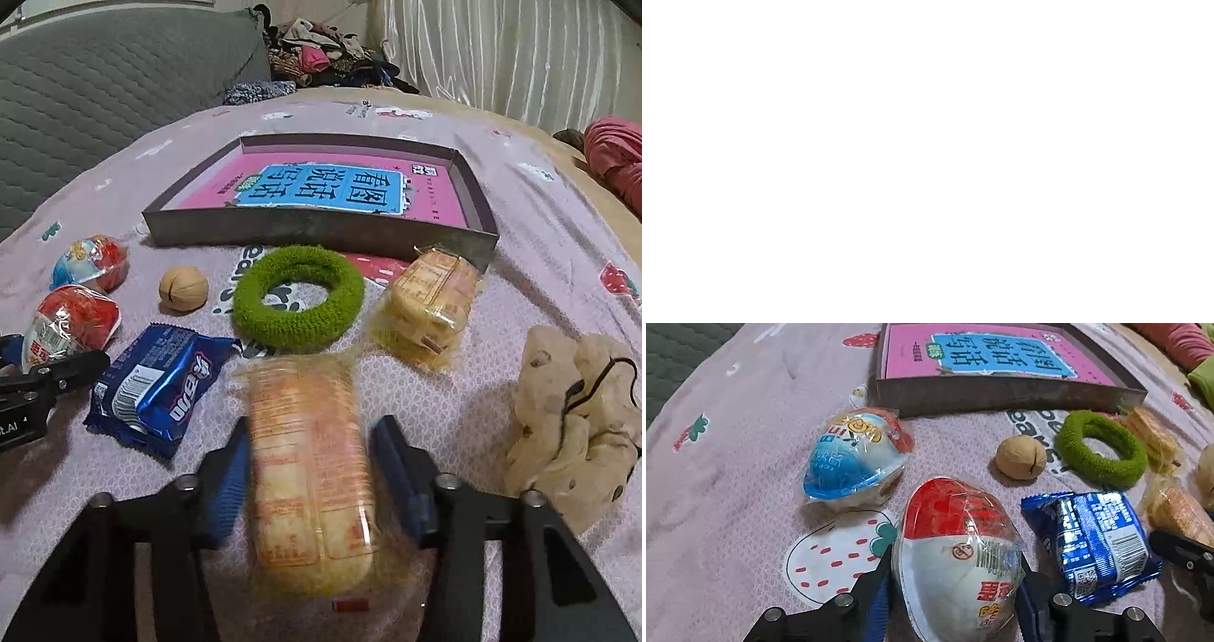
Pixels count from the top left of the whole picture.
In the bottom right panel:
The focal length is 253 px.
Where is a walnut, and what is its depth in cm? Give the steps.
Position in the image: (1022, 457)
Endpoints: (995, 457), (1047, 457)
Size in pixels = 1047 - 995 = 52 px
Real size ≈ 3.4 cm
Depth = focal length · real size / size in pixels = 253 · 3.4 / 52 = 16.5 cm
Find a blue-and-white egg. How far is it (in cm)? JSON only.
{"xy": [853, 467], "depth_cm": 11.4}
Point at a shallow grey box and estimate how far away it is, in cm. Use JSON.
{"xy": [1001, 397], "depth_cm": 21.0}
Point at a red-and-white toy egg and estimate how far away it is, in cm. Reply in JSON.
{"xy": [955, 553], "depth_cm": 8.0}
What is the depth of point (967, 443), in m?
0.187
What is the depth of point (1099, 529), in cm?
11.6
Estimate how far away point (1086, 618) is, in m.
0.064
